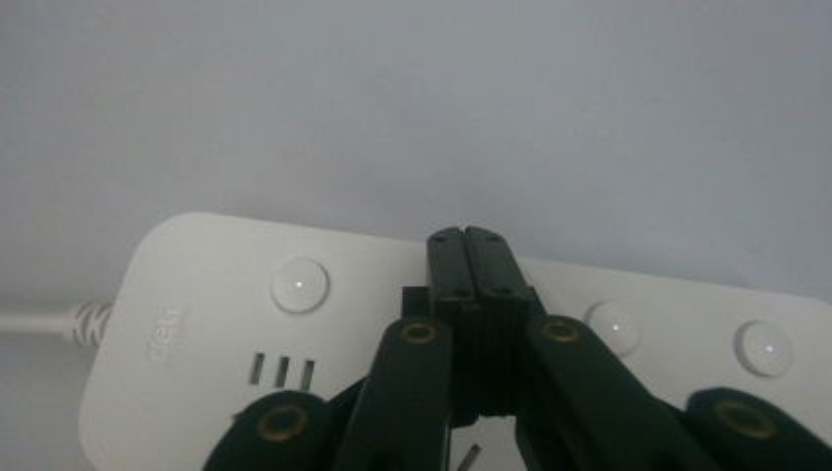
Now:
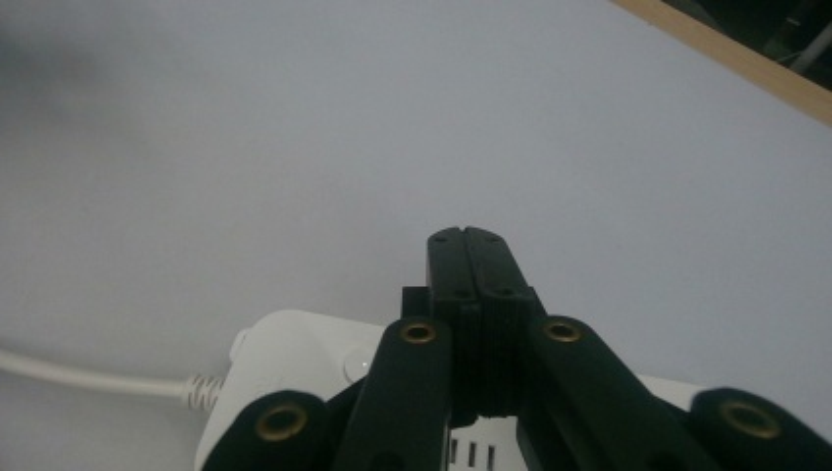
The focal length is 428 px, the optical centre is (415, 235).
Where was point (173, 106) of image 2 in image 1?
out of view
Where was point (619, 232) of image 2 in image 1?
[665, 81]
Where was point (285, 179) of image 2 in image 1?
[204, 23]
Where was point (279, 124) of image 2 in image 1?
out of view
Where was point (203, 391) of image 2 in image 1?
[92, 326]
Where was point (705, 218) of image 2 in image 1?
[789, 55]
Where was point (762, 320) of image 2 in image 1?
out of view
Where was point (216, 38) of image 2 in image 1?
out of view
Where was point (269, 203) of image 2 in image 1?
[184, 59]
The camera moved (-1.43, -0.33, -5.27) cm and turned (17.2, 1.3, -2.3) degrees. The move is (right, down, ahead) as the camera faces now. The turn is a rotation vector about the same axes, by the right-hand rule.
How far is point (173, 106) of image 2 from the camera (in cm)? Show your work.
In image 1: out of view, so can't triangulate
Depth by eye ≈ 26.6 cm
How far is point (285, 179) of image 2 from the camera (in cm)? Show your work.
In image 1: (204, 23)
Lens distortion: small
Corrected for the turn = (204, 23) rotated by (-17.2, -1.3, 2.3) degrees = (218, 157)
Parallax in x = 218 - 285 = -67 px
Pixels from centre = 218 - 415 = -197 px
Depth = (focal length * move right - pixels from centre * move ahead) / parallax = (428 * (-1.43) - (-197) * (-5.27)) / (-67) = (-612.04 - 1038.19) / (-67) = -1650.23 / (-67) = 24.6 cm
